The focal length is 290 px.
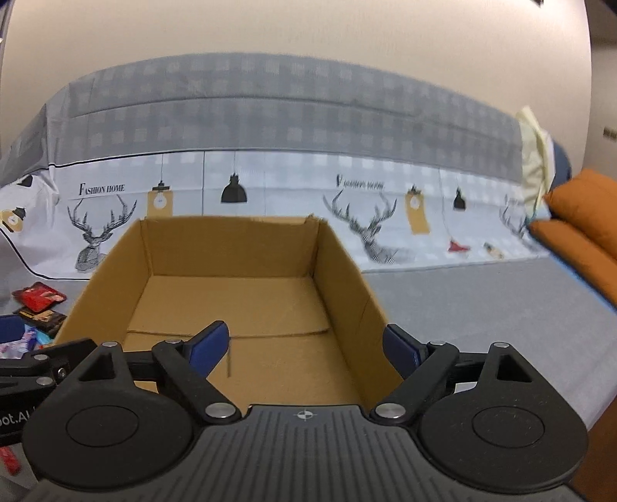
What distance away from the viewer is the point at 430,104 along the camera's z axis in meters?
0.669

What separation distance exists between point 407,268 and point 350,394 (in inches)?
14.48

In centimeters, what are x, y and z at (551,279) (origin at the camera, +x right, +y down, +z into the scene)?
(69.3, 5.7, 59.6)

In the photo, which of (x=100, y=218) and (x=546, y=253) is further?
(x=546, y=253)

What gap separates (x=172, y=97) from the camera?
1.754 ft

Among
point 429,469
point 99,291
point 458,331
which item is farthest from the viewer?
point 458,331

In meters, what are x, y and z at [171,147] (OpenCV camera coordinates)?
(-0.303, -0.251, 0.563)

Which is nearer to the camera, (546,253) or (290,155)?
(290,155)

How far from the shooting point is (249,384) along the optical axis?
288 mm

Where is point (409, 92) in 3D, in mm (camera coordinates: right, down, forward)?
(278, -450, 648)

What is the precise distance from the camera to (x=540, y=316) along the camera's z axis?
0.456 metres

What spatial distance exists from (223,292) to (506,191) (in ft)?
3.031

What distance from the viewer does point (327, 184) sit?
65.0cm

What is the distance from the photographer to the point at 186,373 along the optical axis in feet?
0.234

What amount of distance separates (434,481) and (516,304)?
629mm

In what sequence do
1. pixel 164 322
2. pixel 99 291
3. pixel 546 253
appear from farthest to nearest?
1. pixel 546 253
2. pixel 164 322
3. pixel 99 291

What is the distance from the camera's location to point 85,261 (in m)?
0.466

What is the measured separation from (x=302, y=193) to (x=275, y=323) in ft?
1.159

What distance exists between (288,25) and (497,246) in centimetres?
88.6

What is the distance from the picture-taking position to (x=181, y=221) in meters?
0.386

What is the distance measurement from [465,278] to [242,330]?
1.584 ft

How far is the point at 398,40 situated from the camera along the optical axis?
67.6 centimetres

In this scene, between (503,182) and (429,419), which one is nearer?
(429,419)
